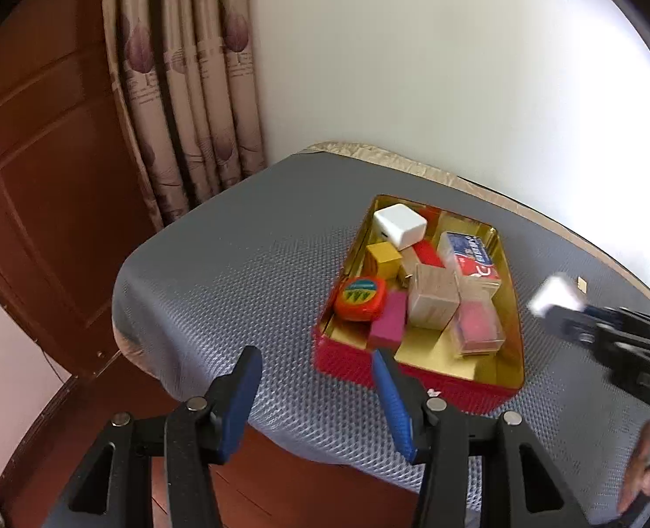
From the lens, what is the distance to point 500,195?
1.622 feet

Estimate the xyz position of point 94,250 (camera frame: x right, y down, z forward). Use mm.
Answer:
(-672, -51, 571)

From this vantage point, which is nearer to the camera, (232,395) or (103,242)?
(232,395)

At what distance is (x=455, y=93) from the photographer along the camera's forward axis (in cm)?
45.1

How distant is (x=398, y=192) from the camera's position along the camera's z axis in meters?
0.469

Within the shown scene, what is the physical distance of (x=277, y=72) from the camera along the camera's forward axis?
0.628 m

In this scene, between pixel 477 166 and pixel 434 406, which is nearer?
pixel 434 406

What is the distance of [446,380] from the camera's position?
168mm

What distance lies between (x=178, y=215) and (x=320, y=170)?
437mm

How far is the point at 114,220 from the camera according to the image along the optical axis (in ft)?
1.962

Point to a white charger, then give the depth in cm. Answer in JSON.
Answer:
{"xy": [400, 226], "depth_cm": 30.0}

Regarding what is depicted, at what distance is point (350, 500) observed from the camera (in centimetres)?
51.4

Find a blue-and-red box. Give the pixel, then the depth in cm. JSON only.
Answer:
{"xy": [470, 256], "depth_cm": 28.9}

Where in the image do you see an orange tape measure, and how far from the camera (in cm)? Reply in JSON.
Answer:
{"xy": [360, 298], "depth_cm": 24.7}

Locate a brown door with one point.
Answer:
(45, 175)

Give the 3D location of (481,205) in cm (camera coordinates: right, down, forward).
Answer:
(30.7, -11.9, 45.9)

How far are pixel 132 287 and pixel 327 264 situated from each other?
11.03 inches

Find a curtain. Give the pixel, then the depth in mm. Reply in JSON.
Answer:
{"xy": [181, 104], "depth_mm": 540}

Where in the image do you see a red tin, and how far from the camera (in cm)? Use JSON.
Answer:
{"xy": [463, 388], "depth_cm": 16.7}

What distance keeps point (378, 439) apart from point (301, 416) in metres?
0.065

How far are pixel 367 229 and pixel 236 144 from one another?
24.99 inches

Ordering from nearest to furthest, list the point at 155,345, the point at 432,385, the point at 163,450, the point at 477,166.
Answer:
the point at 163,450
the point at 432,385
the point at 155,345
the point at 477,166

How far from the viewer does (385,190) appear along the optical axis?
18.54 inches
